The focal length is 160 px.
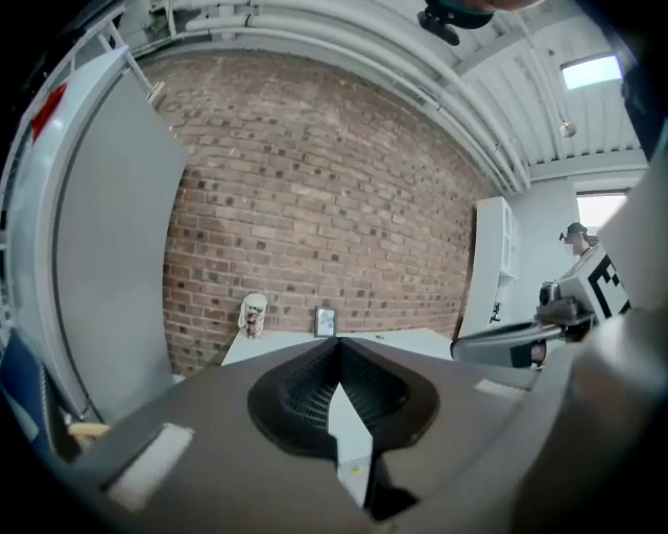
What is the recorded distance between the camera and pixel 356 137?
2.486 feet

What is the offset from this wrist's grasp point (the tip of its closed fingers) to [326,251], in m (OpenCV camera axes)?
(-0.066, -0.118, 0.656)

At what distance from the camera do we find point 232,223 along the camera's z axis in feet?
2.004

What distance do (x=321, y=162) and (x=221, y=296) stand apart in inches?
31.73

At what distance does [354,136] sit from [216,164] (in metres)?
0.735

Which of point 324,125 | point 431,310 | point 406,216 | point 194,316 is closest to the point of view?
point 194,316

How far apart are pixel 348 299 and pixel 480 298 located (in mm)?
1177

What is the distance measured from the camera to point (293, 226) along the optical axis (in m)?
0.702

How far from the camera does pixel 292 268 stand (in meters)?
0.719

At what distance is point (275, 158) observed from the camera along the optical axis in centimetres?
63.9

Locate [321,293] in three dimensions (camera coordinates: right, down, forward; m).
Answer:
(-0.080, 0.142, 0.776)

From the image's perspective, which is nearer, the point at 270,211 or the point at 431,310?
the point at 270,211

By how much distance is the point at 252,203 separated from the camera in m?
0.631

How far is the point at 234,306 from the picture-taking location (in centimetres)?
64.0

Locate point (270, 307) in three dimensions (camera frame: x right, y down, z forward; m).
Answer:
(-0.316, 0.198, 0.698)

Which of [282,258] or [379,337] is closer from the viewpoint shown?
[282,258]

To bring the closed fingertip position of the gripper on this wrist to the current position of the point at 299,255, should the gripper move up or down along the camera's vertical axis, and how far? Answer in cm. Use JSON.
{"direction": "up", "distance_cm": 10.1}

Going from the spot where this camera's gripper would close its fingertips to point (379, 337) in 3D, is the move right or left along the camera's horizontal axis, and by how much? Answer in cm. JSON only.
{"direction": "right", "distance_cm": 22.4}

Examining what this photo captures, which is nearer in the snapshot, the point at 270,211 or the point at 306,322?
the point at 270,211

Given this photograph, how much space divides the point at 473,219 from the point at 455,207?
0.345 meters

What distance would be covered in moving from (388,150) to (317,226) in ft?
2.223

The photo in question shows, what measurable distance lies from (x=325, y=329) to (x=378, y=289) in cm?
37.1

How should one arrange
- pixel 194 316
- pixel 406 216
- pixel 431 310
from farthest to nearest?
1. pixel 431 310
2. pixel 406 216
3. pixel 194 316

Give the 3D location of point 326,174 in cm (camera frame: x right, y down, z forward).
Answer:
(-5.9, -45.3, 72.7)

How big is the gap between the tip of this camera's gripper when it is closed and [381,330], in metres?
0.922

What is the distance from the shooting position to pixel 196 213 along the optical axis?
21.65 inches

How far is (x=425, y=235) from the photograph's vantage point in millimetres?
982
